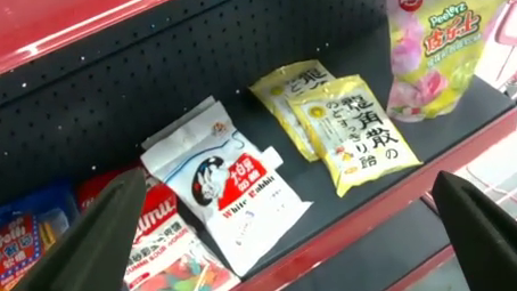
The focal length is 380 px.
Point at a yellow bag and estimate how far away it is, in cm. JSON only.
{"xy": [361, 146], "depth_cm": 54.6}
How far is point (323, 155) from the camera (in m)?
0.55
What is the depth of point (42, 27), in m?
0.14
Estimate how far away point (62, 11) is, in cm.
13.8
